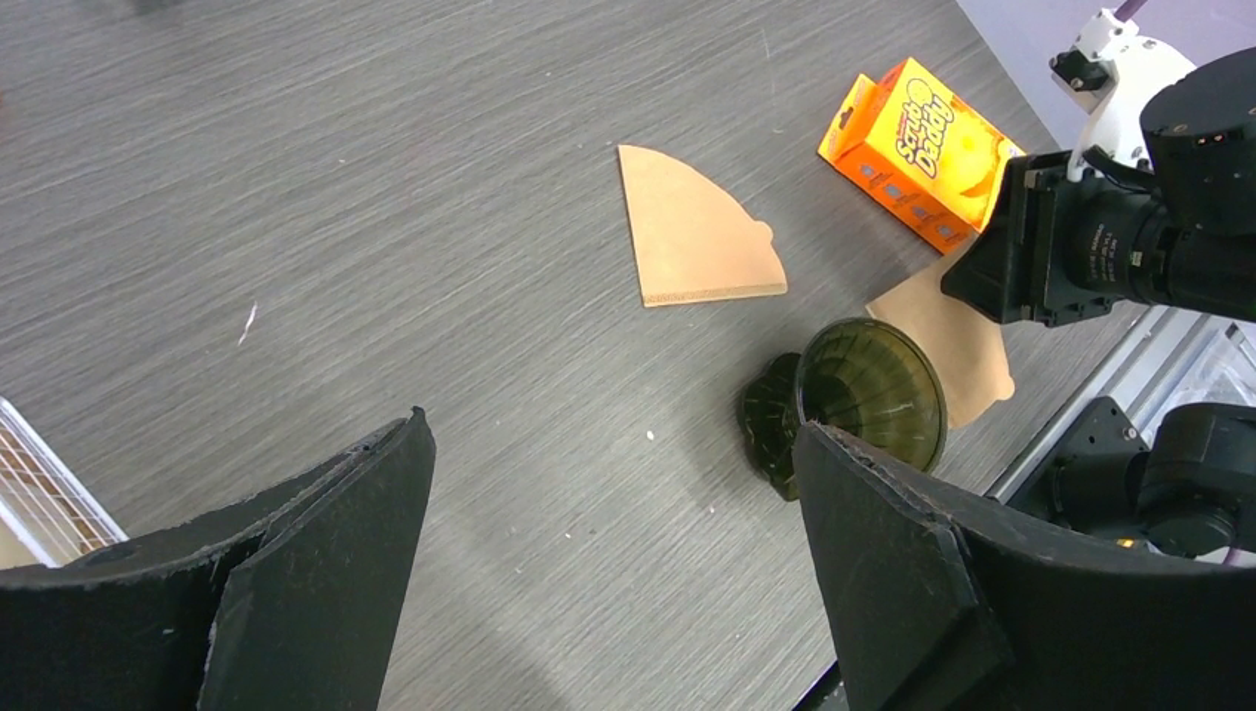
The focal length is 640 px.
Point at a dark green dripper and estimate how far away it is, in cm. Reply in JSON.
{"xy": [861, 385], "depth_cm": 42.0}
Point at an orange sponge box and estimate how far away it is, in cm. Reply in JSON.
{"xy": [913, 147], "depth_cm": 48.8}
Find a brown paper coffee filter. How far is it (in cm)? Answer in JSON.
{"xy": [704, 251], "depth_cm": 45.5}
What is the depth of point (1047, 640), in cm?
6.3
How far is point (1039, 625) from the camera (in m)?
0.064
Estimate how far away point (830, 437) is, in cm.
12.9
